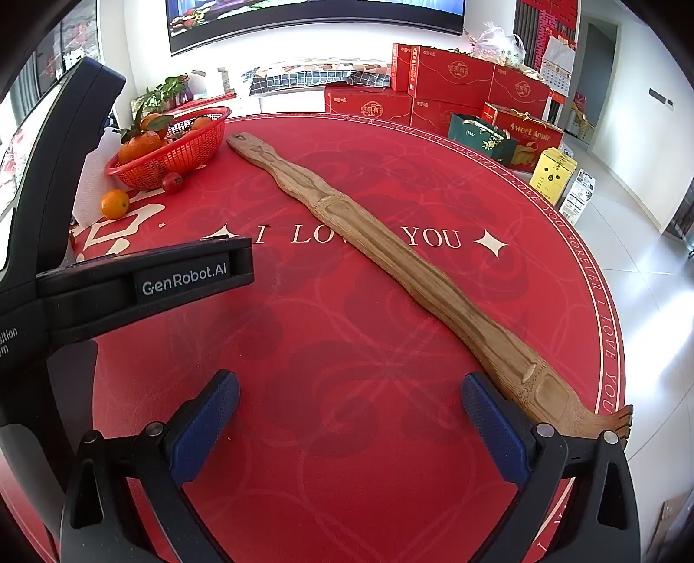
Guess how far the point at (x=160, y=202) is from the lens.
8.3 inches
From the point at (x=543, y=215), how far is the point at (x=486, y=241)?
4.0 inches
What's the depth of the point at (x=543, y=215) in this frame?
7.9 inches
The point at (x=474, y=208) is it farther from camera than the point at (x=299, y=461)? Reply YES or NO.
YES
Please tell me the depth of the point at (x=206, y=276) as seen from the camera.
3.7 inches
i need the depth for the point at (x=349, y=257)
6.3 inches
